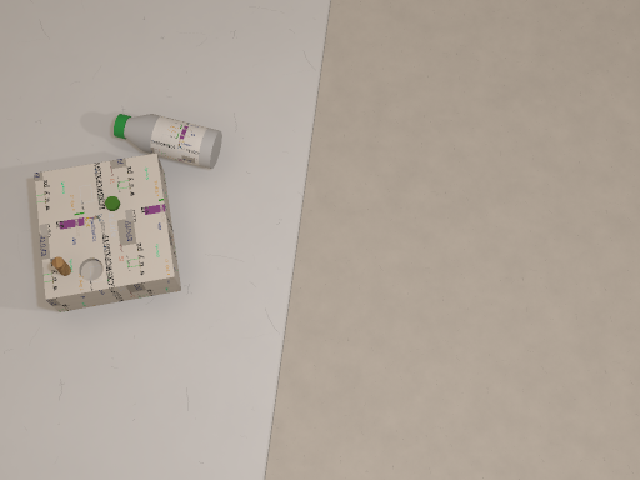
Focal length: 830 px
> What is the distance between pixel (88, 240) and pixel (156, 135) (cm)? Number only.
16
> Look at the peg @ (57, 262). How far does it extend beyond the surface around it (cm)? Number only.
3
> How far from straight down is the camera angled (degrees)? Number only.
19
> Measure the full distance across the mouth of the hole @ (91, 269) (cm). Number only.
3
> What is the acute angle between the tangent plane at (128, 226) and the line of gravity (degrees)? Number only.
90
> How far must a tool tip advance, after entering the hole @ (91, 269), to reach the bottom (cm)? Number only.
1
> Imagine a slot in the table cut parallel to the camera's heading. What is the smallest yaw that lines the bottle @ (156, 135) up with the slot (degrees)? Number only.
79
